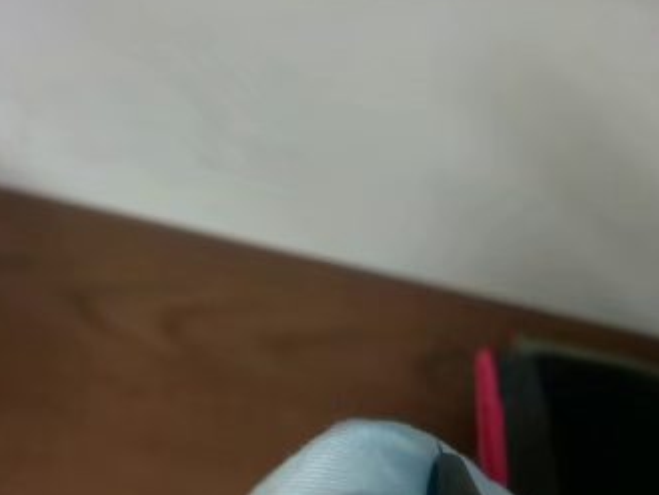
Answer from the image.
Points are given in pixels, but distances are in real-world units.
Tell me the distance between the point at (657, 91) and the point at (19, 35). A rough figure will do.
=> Approximately 48cm.
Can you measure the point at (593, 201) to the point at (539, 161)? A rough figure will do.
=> That's roughly 6cm.
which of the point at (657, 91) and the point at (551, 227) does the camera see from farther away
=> The farther one is the point at (551, 227).
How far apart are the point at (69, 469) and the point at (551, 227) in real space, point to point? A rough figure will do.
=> Looks like 45cm.
